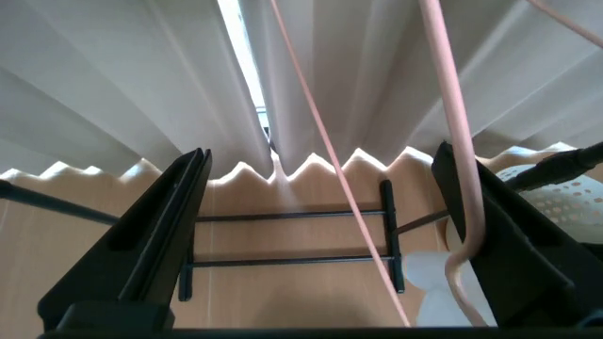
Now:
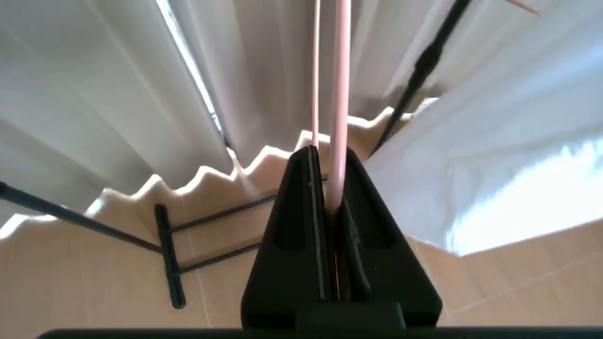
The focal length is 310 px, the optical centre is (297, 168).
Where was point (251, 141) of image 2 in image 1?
[301, 150]
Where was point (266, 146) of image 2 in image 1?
[312, 154]
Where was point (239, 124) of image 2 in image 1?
[290, 133]
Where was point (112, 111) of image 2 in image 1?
[157, 97]
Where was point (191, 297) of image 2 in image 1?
[198, 293]
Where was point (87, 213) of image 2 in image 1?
[122, 178]
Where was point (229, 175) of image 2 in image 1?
[267, 177]
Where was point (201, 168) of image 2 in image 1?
[239, 163]
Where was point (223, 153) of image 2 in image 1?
[265, 154]
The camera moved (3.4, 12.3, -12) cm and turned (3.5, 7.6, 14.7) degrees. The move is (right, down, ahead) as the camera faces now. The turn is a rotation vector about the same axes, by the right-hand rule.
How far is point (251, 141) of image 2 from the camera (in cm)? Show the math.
Same point in image 1: (301, 150)
Lens distortion: small
Without the rotation = (301, 150) rotated by (-3.5, -7.6, -14.7) degrees = (258, 174)
Disparity in y = 174 - 141 = 33 px
Pixels from centre = 174 - 168 = 6 px
Depth = (focal length × move down - pixels from centre × move ahead) / disparity = (310 × 12.3 - 6 × (-12)) / 33 = (3813 - (-72)) / 33 = 3885 / 33 = 117.7 cm
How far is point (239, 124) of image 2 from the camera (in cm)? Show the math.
Same point in image 1: (290, 133)
Lens distortion: small
Without the rotation = (290, 133) rotated by (-3.5, -7.6, -14.7) degrees = (243, 160)
Disparity in y = 160 - 124 = 36 px
Pixels from centre = 160 - 168 = -8 px
Depth = (focal length × move down - pixels from centre × move ahead) / disparity = (310 × 12.3 - (-8) × (-12)) / 36 = (3813 - 96) / 36 = 3717 / 36 = 103.2 cm
